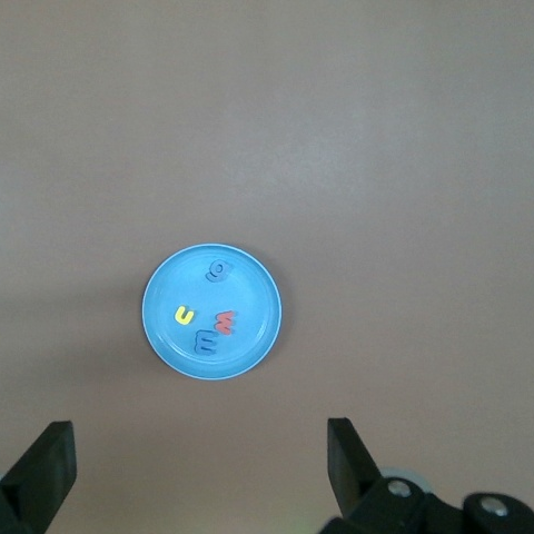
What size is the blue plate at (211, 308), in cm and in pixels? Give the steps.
Real size ≈ 19.7 cm
Edge pixels: (142, 312), (280, 312)
Size in the image = 280 - 142 = 138 px
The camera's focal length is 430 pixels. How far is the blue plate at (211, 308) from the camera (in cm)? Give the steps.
Distance from the camera = focal length × real size / size in the image = 430 × 19.7 / 138 = 61.4 cm
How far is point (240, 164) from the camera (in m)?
0.610
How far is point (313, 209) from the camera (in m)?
0.616
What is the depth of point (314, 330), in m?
0.638
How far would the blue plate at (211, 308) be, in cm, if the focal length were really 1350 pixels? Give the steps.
Distance from the camera = focal length × real size / size in the image = 1350 × 19.7 / 138 = 192.7 cm
